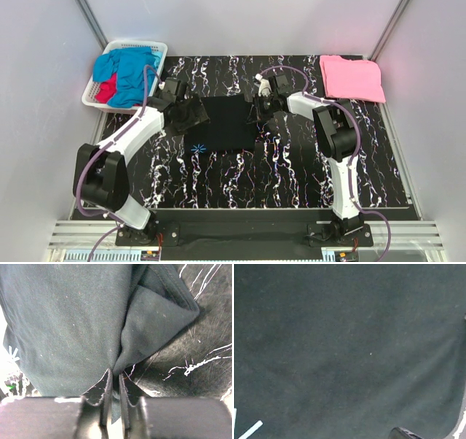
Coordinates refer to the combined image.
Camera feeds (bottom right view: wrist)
### Compute the depth of the spot at pixel (463, 416) in camera coordinates. Report lengths in centimetres. Answer in JSON.
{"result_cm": 35.7}

### please estimate depth for the cloth at (322, 309)
Report lengths in centimetres. Answer in JSON.
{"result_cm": 22.7}

### Work out how far the cloth at (322, 309) is from the spot at pixel (332, 346). Report lengths in centimetres. Answer in JSON.
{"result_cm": 2.8}

### Tell me how far into the scene the spot at pixel (427, 314) sits, measured from the camera. Report lengths in centimetres. Answer in JSON.
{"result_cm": 26.9}

### Does the camera see the spot at pixel (260, 334) from a shorter distance than the spot at pixel (351, 423)? Answer in JSON.
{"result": true}

### Which is at a greater distance from the camera, the spot at pixel (365, 421) or the spot at pixel (332, 346)? Answer in JSON.
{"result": "spot at pixel (365, 421)"}

### Tell me the distance from the camera to the spot at pixel (302, 407). Report lengths in centimetres. Answer in JSON.
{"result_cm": 24.4}

